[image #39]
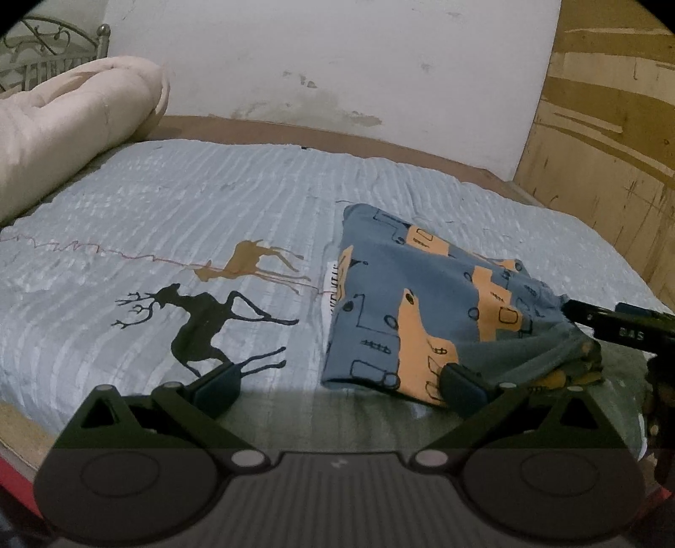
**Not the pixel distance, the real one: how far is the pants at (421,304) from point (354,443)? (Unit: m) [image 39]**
0.098 m.

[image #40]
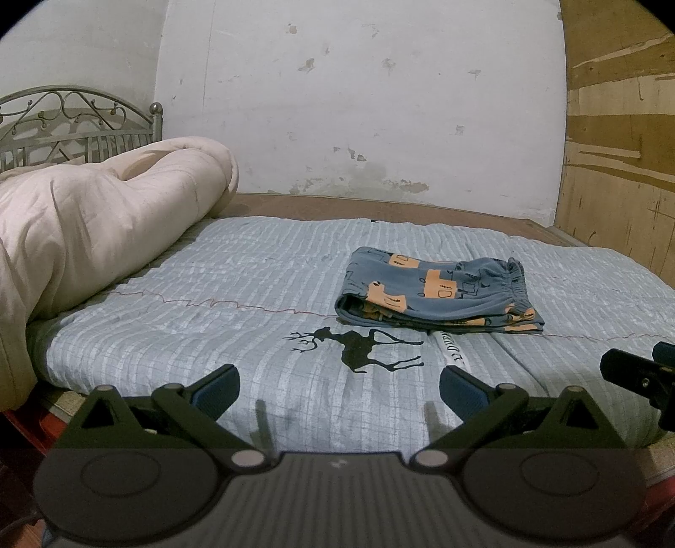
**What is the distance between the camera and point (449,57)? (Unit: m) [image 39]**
1.030 m.

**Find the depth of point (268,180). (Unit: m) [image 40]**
1.505 m.

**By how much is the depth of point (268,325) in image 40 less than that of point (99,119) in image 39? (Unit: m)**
0.074 m.

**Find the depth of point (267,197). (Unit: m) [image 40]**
1.399 m.

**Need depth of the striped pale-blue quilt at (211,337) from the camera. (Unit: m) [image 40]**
0.246 m.

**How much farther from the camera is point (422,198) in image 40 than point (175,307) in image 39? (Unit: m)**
1.276 m.

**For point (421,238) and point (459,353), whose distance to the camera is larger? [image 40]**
Point (421,238).

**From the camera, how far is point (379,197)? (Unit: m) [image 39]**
0.436 m.

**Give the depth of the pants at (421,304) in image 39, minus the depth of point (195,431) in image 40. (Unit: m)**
0.121 m.

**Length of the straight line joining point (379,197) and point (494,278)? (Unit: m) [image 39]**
0.254 m.

